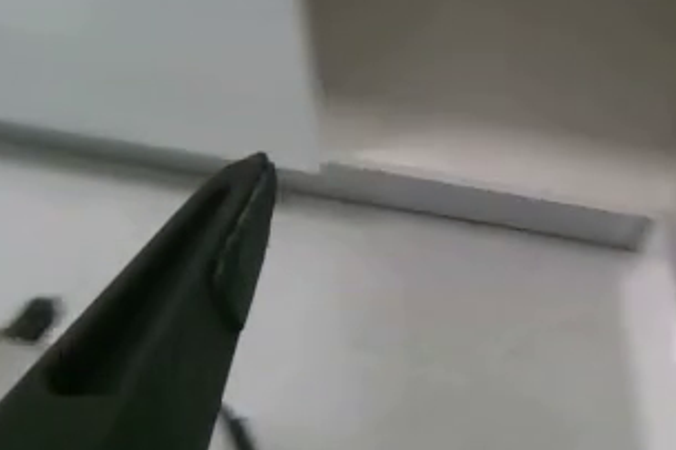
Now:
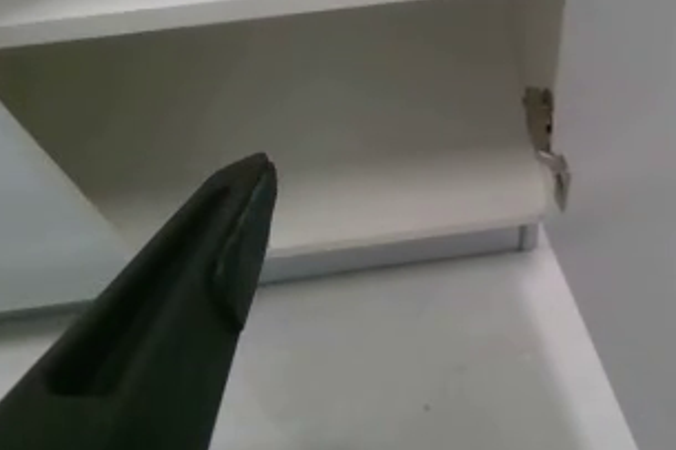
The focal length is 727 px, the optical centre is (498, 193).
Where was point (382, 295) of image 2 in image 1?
[497, 249]
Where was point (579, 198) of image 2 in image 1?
out of view
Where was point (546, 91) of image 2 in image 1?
out of view
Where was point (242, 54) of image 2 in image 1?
[442, 14]
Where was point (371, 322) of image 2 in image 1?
[482, 268]
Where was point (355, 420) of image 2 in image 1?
[449, 342]
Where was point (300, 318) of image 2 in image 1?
[423, 246]
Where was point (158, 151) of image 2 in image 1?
[356, 68]
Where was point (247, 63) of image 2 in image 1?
[444, 22]
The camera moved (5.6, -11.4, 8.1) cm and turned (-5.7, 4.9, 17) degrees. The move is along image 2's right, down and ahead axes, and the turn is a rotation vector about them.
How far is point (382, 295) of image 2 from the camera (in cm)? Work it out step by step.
Same point in image 1: (497, 249)
Lens distortion: small
Without the rotation = (497, 249) rotated by (5.7, -4.9, -17) degrees = (441, 185)
Parallax in y = 185 - 295 = -110 px
Pixels from centre = 185 - 193 = -8 px
Depth = (focal length * move down - pixels from centre * move ahead) / parallax = (727 * (-11.4) - (-8) * 8.1) / (-110) = (-8287.8 - (-64.8)) / (-110) = -8223 / (-110) = 74.8 cm
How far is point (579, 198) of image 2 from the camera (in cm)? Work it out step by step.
Same point in image 1: out of view, so can't triangulate
Depth by eye ≈ 54.0 cm
